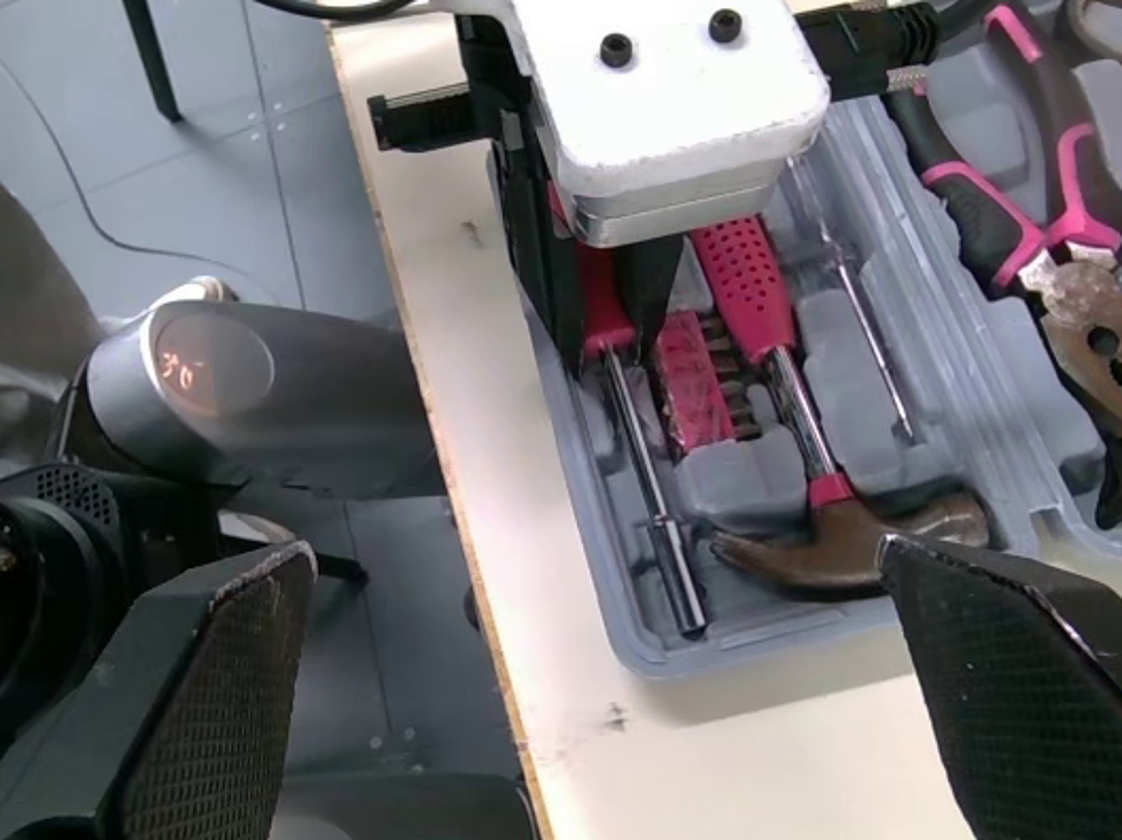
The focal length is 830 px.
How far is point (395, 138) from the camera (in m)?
0.219
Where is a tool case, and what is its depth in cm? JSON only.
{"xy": [1004, 435], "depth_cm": 23.7}
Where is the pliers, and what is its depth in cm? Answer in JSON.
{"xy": [1057, 266], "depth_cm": 25.5}
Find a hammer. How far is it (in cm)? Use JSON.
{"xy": [830, 567], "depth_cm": 23.6}
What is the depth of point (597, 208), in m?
0.152
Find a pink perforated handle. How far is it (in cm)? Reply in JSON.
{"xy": [737, 253], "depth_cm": 26.8}
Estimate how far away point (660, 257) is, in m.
0.231
